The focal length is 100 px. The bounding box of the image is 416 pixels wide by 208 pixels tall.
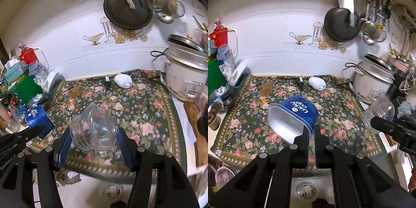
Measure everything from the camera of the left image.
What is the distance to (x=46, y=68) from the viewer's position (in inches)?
26.07

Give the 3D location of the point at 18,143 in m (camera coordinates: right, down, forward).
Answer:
(-0.125, 0.058, 0.094)

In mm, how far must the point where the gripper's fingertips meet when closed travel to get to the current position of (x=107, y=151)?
220

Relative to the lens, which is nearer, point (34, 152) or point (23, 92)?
point (34, 152)

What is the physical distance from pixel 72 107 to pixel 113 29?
1.607ft

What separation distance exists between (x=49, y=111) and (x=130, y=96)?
0.484 meters

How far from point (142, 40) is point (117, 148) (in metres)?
0.535

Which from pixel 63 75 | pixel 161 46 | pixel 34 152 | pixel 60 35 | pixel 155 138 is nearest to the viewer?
pixel 155 138

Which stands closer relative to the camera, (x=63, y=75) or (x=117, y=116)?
(x=117, y=116)

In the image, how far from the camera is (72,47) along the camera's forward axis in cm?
52.6

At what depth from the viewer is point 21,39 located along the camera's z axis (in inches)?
18.13

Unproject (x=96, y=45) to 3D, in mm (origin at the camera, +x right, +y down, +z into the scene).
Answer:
(-37, -344, 499)

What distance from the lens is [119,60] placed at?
54.4cm

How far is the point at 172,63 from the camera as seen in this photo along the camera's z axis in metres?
0.318

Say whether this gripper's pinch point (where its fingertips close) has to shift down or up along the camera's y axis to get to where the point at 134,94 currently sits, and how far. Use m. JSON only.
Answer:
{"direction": "up", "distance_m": 0.085}

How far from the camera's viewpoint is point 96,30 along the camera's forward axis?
1.418ft

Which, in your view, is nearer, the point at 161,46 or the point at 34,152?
the point at 34,152

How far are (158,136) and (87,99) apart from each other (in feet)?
1.323

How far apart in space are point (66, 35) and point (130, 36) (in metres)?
0.380

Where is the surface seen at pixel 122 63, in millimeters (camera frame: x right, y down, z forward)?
(115, -244, 558)

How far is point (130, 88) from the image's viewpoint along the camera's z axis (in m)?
0.525

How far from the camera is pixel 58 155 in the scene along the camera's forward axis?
0.216 feet

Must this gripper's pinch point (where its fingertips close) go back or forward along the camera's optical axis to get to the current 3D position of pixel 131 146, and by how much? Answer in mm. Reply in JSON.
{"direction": "back", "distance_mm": 46}

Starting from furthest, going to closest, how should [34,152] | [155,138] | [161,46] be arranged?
[161,46] > [34,152] > [155,138]

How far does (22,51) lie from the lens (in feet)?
1.595

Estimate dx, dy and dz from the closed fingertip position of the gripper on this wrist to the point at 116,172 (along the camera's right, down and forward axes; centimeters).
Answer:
(5.7, 17.2, 12.0)

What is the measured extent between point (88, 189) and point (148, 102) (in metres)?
0.423
